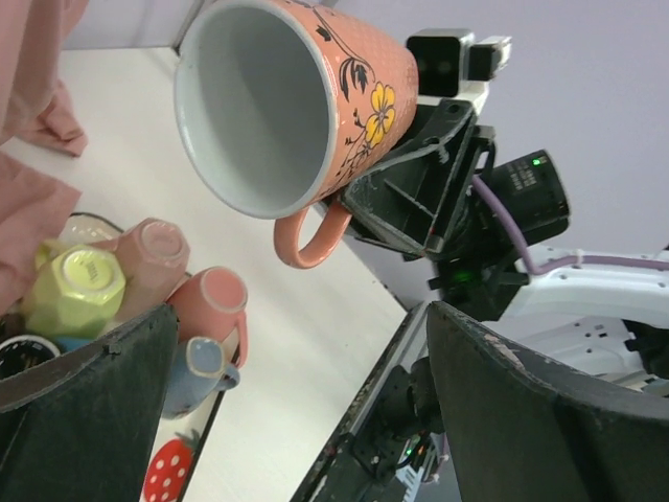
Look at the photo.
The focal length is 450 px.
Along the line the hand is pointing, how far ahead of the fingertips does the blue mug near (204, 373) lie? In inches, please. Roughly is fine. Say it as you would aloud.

four inches

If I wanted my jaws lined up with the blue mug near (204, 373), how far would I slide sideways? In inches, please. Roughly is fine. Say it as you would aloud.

left four inches

